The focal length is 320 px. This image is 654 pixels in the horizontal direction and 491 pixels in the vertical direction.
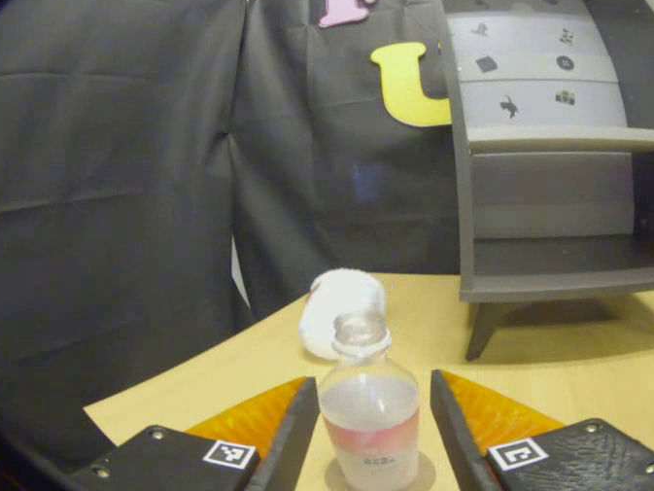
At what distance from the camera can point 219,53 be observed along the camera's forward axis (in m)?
0.93

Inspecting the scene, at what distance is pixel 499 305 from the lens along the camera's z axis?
0.37 metres

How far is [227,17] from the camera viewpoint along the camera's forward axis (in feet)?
2.98

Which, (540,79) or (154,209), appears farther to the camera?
(154,209)

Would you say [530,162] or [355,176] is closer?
[530,162]

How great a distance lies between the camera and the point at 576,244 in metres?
0.43

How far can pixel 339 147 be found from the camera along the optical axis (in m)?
0.88

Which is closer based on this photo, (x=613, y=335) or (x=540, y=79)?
(x=613, y=335)

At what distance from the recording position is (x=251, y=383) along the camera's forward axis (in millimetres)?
434

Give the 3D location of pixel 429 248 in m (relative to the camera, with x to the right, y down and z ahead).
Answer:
(0.283, 0.012, 0.830)

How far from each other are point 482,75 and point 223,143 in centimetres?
86.7

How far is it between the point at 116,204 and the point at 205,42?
2.450ft

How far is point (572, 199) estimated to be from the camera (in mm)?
461

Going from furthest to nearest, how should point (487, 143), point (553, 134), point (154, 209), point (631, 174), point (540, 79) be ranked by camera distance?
1. point (154, 209)
2. point (540, 79)
3. point (631, 174)
4. point (487, 143)
5. point (553, 134)

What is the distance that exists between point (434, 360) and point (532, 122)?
556 millimetres

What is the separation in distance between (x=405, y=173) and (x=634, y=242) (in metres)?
0.61

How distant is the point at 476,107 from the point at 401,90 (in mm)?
300

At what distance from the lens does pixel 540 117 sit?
475 millimetres

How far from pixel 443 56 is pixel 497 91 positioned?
1.056 feet

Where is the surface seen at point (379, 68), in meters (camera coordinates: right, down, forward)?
(0.142, -0.612, 0.794)

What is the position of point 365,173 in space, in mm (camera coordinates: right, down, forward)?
(110, -235, 866)

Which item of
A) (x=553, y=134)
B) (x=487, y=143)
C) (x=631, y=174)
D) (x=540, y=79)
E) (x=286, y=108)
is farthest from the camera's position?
(x=286, y=108)

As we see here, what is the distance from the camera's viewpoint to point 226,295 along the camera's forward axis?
1.03 m
